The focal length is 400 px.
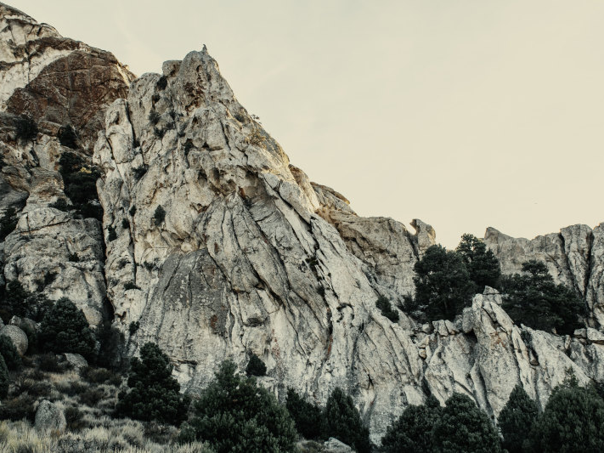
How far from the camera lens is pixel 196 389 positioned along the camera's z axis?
31.2m

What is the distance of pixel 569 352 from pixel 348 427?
1961cm

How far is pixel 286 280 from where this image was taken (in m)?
36.5

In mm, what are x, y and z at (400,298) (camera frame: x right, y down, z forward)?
(10690, 7825, 42951)

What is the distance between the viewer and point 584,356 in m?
30.4

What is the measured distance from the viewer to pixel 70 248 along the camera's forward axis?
43.4 m

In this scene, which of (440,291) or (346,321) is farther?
(440,291)

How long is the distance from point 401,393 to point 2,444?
2441 cm

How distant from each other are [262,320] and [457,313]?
18.6m

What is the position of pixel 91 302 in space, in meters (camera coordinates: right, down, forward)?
(-20.50, 7.43, 38.95)

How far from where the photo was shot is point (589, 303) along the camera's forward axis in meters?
37.7

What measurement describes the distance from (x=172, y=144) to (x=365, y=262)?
90.2 feet

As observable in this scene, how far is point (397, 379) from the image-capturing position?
29.6m

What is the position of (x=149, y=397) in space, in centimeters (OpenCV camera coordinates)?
(-875, 976, 2284)

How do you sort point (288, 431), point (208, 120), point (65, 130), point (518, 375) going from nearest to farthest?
point (288, 431)
point (518, 375)
point (208, 120)
point (65, 130)

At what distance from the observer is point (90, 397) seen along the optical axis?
2412 cm

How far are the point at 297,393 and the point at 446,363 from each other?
38.2 ft

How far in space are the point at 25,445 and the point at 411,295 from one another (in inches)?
1532

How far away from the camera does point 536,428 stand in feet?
62.8

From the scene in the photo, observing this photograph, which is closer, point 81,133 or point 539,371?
point 539,371

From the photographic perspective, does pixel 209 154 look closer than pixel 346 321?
No

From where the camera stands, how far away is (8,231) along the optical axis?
45434 millimetres

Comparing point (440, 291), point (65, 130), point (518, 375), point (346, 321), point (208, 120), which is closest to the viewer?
point (518, 375)
